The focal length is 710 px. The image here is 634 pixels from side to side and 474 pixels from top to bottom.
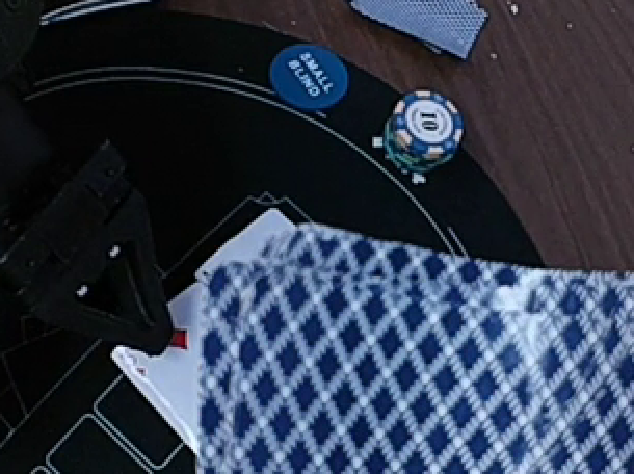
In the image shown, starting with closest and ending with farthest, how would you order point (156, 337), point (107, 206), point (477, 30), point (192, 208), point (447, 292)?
point (447, 292), point (107, 206), point (156, 337), point (192, 208), point (477, 30)

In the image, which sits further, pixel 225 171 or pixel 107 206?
pixel 225 171

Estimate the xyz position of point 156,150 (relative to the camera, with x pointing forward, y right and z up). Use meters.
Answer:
(0.388, -0.090, 0.048)

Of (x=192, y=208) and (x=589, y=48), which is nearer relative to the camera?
(x=192, y=208)

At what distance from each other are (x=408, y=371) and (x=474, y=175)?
0.380 m

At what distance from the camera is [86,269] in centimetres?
26.9

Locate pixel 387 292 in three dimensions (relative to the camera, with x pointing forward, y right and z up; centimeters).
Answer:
(6.2, 0.6, -0.5)

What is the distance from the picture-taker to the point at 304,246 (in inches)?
2.55

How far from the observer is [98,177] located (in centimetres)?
25.9

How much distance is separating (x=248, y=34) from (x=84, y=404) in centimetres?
24.0

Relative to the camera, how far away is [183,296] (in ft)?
1.172

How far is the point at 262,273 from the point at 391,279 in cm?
1.2

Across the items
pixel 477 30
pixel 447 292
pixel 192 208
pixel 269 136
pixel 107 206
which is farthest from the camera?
pixel 477 30

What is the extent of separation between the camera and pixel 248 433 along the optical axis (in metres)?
0.061

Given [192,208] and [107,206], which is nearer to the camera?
[107,206]

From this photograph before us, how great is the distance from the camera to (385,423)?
60 millimetres

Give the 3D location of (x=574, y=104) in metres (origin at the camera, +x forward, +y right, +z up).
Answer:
(0.471, 0.180, 0.096)

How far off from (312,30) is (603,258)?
0.786 ft

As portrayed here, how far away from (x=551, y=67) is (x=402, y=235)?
0.189 metres

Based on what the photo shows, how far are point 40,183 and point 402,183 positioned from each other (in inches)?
8.61

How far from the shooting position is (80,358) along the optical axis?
0.338 metres

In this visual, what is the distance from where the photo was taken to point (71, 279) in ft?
0.869

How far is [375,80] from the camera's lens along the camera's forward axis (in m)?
0.438
